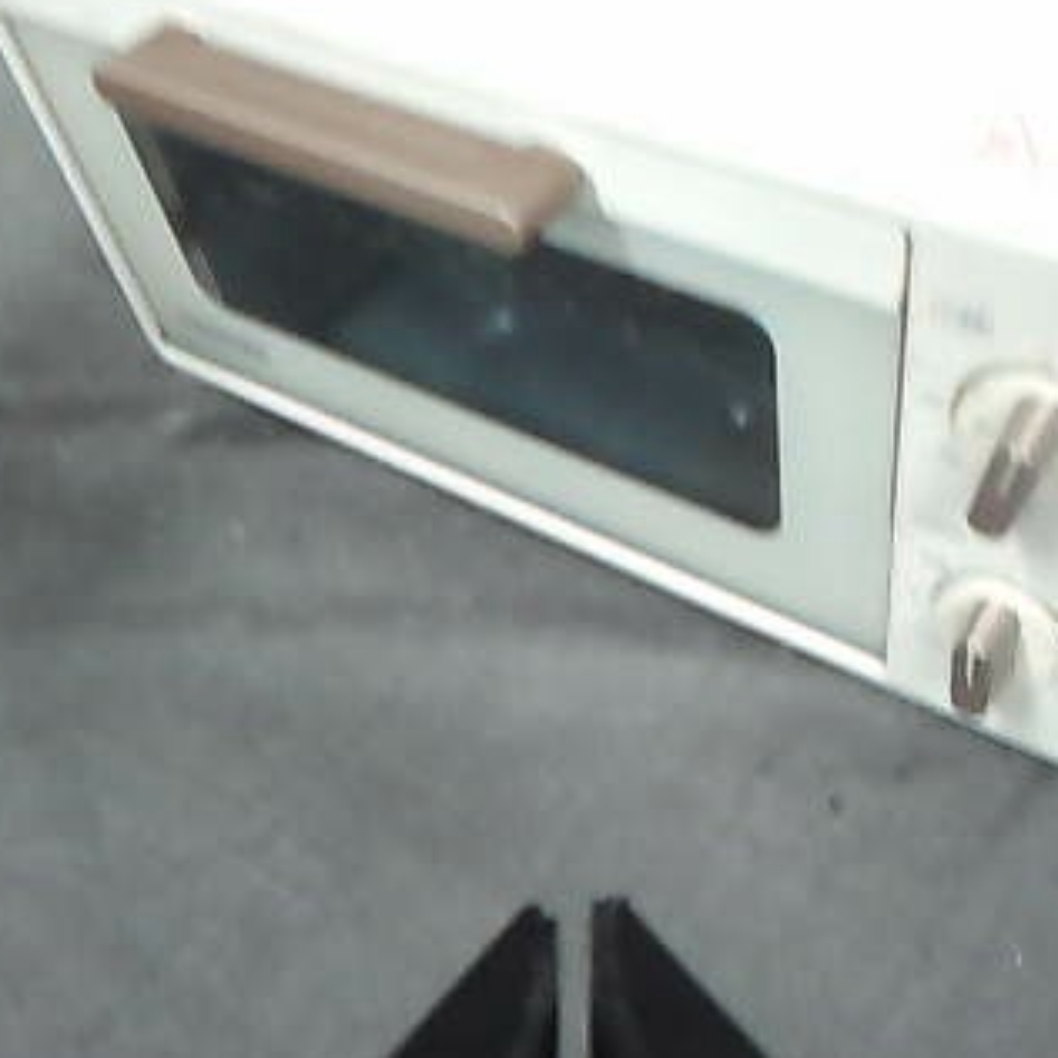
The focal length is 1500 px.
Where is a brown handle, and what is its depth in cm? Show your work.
Pixel: (490, 192)
Endpoints: (318, 187), (349, 92)
Apparent span = √((349 − 318)² + (187 − 92)²) = 100 px
Real span ≈ 2.5 cm
Distance from the camera = focal length × real span ÷ apparent span = 1500 × 2.5 ÷ 100 = 37.5 cm
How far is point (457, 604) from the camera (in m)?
0.517
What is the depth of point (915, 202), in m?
0.308
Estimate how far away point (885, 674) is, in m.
0.445
